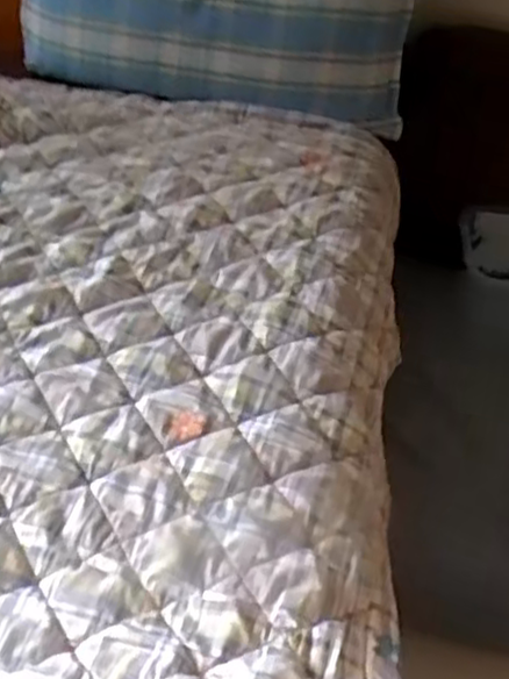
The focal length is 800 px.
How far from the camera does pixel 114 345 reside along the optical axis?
0.966 m

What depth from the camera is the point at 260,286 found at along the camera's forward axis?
1023mm

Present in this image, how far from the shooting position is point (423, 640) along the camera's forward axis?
117.6 centimetres

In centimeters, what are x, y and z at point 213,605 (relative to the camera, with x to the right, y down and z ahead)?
(-3.7, 23.9, 74.9)

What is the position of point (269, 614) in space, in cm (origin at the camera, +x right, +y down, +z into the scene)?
(1.4, 25.1, 76.0)

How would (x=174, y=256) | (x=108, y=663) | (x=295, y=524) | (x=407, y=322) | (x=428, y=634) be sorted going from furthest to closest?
(x=407, y=322), (x=428, y=634), (x=174, y=256), (x=295, y=524), (x=108, y=663)

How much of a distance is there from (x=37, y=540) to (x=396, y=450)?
685 mm

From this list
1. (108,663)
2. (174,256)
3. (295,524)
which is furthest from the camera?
(174,256)

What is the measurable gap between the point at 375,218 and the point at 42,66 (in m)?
0.598

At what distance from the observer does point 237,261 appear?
1.049 metres

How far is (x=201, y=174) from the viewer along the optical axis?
3.821ft

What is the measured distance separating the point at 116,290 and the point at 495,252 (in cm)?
74.9

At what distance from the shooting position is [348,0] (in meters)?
1.139

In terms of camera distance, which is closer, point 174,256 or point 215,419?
point 215,419

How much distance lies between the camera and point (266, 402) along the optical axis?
922 millimetres

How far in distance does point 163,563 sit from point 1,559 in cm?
15.2

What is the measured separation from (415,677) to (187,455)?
54.1 centimetres

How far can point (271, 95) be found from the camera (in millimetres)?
1214

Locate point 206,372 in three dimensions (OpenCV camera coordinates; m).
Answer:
(-0.056, 0.038, 0.948)

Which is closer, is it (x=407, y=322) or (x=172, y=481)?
(x=172, y=481)

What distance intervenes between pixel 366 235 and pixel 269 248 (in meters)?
0.146

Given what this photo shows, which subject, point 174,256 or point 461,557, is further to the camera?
point 461,557

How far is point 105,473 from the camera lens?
85.7 centimetres
